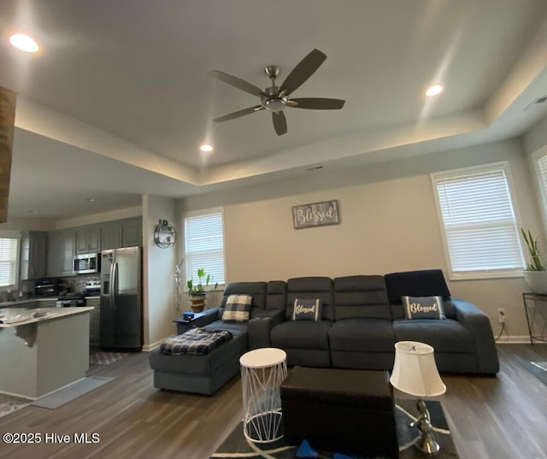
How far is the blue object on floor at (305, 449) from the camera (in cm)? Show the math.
Opposite edges: (295, 454), (318, 454)
Real span ≈ 15.1 cm
Span in the image = 318 − 295 = 23 px
Focal length ≈ 270 px
Distance from the camera = focal length × real span / span in the image = 270 × 15.1 / 23 = 177.3 cm
